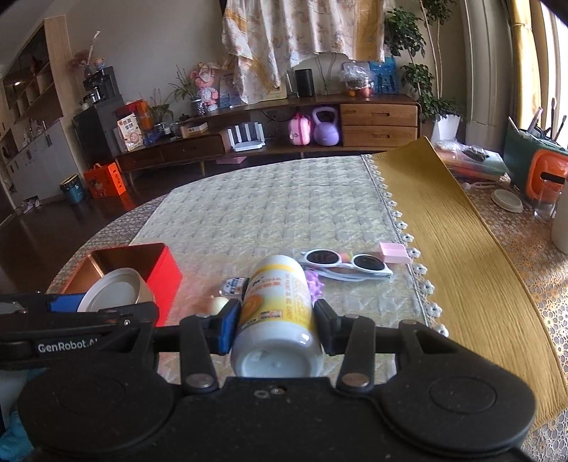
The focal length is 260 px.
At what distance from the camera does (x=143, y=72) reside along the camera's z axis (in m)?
1.763

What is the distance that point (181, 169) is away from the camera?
216.0 centimetres

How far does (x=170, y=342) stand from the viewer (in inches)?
3.33

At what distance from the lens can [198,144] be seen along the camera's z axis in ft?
5.909

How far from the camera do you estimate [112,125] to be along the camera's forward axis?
191.4 centimetres

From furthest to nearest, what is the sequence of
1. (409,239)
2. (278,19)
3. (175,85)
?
(175,85) > (278,19) > (409,239)

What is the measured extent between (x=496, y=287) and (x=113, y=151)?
2.658 meters

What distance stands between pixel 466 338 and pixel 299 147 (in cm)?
163.8

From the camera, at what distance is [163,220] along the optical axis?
54.4cm

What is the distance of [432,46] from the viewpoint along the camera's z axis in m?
1.095

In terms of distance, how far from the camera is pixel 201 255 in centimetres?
42.4

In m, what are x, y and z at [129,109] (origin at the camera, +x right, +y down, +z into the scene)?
(-1.353, -1.214, 1.906)

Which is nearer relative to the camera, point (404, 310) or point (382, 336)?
point (382, 336)

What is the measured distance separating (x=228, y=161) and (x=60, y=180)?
2309mm

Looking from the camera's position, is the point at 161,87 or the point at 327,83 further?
the point at 161,87

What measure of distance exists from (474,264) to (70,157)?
329.8 centimetres

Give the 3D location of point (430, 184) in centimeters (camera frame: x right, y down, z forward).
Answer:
(32.3, -12.3, 48.8)

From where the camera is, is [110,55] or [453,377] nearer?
[453,377]

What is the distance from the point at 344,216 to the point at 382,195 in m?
0.102

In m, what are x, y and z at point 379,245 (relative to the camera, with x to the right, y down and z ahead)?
(0.150, 0.003, 0.376)

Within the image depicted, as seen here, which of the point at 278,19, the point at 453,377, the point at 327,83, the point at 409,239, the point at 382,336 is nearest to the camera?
the point at 453,377

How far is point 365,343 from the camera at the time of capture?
2.96 inches

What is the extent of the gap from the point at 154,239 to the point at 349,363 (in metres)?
0.504
